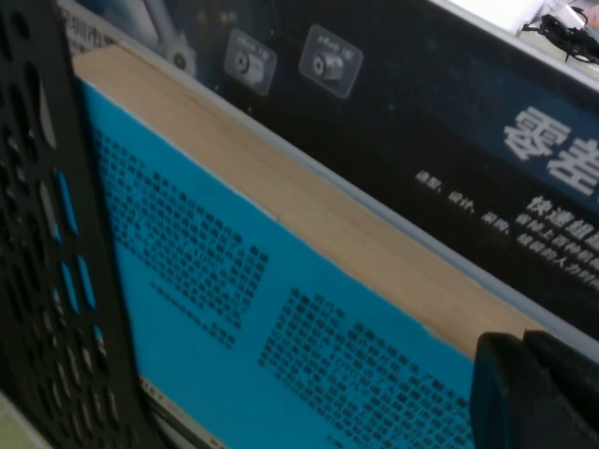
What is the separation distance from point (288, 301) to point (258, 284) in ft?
0.033

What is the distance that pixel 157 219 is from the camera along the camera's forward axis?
17.1 cm

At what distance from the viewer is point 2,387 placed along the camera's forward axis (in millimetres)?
346

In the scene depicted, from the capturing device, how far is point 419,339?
0.452ft

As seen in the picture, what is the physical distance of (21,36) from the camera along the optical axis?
6.30 inches

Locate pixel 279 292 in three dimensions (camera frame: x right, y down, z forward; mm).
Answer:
(-6, 17, 157)

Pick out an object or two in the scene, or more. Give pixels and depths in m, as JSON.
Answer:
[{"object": "thick book", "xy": [234, 310], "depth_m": 0.173}]

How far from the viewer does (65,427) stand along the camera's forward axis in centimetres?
31.0

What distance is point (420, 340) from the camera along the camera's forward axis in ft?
0.452

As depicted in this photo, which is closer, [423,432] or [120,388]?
[423,432]

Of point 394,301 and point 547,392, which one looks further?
point 394,301

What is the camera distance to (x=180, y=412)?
0.225 m

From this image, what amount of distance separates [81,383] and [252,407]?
106 millimetres

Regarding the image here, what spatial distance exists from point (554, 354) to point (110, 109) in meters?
0.126

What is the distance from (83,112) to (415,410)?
12.4 centimetres

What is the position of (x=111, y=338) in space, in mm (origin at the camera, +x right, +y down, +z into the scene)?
(-73, 41, 219)

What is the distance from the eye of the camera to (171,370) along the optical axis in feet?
0.696

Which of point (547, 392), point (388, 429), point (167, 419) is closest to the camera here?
point (547, 392)
